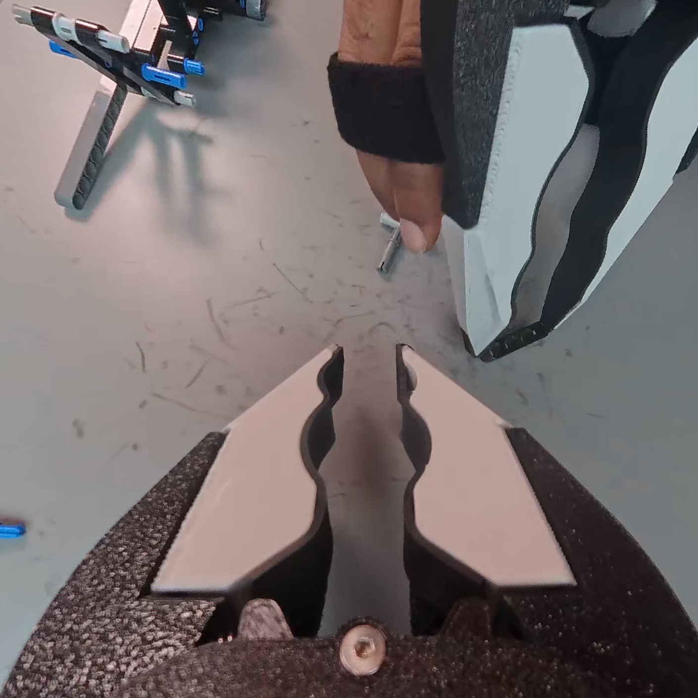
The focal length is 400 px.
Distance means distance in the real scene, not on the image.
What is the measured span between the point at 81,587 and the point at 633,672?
0.271 feet

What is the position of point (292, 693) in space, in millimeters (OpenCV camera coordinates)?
(-7, 41, 44)

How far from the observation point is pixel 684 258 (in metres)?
0.195

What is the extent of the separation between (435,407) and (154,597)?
0.071 m

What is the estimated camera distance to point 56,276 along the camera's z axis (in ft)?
0.617

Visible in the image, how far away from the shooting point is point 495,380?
17.0cm

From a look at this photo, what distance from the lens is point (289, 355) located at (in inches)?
6.88

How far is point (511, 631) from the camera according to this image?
0.185ft

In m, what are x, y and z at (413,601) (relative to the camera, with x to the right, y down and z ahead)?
(0.024, 0.094, 0.135)

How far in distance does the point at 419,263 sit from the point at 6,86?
223mm

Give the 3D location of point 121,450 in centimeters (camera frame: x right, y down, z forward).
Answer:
(-8.8, 4.1, 15.9)

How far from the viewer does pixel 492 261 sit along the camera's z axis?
0.389 ft

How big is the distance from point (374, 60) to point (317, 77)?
14.3 centimetres

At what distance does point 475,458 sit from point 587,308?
0.138 meters

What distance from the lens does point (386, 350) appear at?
176 millimetres

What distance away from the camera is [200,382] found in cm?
17.0

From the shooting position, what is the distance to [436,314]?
0.182 meters

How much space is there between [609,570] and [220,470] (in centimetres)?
7.5
